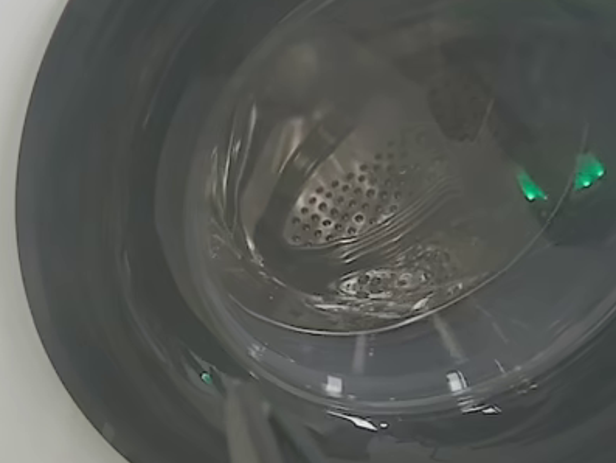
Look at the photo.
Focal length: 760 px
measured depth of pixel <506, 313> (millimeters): 582
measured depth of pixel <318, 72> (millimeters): 480
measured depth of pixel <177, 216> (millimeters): 475
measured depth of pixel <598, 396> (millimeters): 558
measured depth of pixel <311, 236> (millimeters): 542
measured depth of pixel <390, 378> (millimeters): 578
